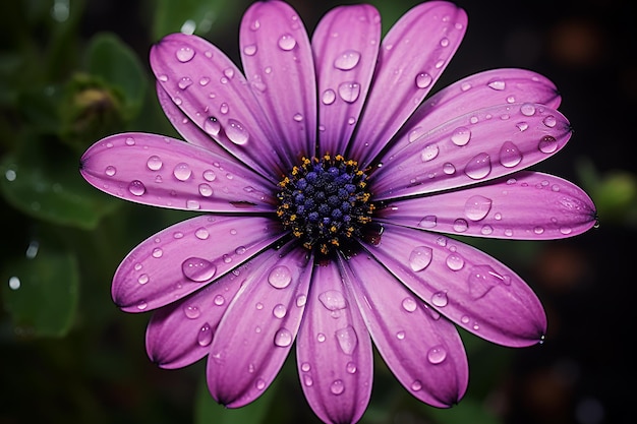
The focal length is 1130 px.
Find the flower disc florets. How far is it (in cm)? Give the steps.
Position in the image: (325, 201)
Edge pixels: (299, 238), (354, 161)
Apparent size = √((354 - 299)² + (238 - 161)²) = 95 px
True size ≈ 1.2 cm
Depth = focal length × true size / apparent size = 1130 × 1.2 / 95 = 14.3 cm
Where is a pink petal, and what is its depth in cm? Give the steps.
Position in the image: (502, 209)
Edge pixels: (380, 214), (593, 205)
Apparent size = √((593 - 380)² + (214 - 205)²) = 213 px
True size ≈ 2.4 cm
Depth = focal length × true size / apparent size = 1130 × 2.4 / 213 = 12.7 cm
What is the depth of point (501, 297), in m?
0.125
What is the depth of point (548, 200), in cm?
12.8
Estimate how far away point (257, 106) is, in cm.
13.9
